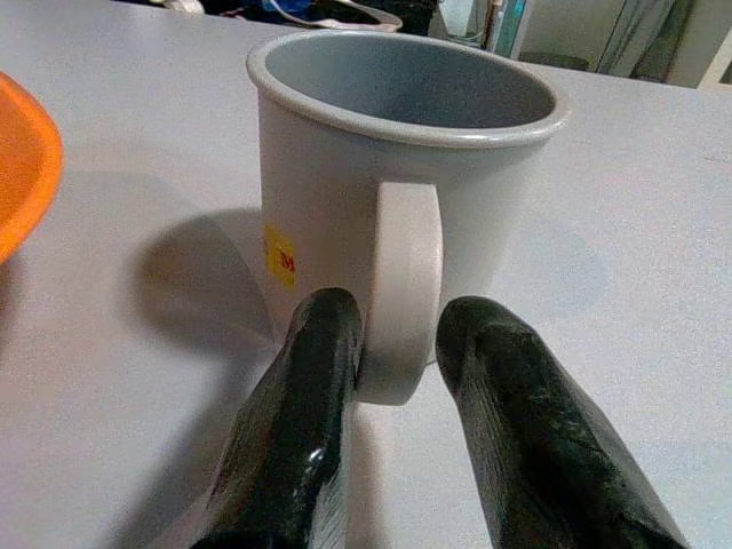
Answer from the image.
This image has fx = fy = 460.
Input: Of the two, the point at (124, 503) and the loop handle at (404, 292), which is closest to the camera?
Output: loop handle at (404, 292)
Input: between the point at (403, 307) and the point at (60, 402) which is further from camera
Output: point at (60, 402)
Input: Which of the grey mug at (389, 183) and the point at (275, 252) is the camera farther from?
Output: point at (275, 252)
